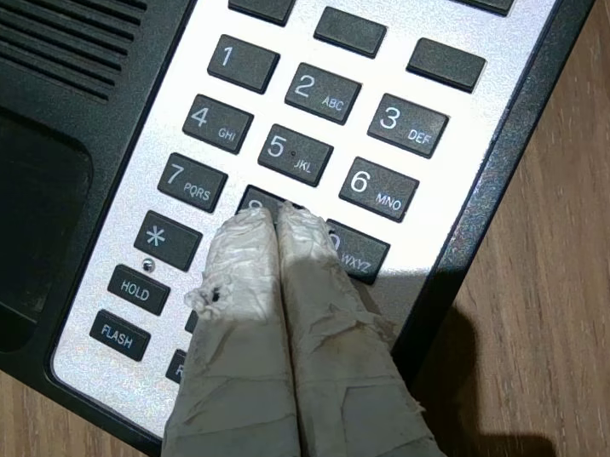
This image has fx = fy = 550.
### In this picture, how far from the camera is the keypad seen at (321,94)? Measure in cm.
I'd say 11.7 centimetres.

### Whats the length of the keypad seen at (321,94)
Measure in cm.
I'd guess 1.4 centimetres.

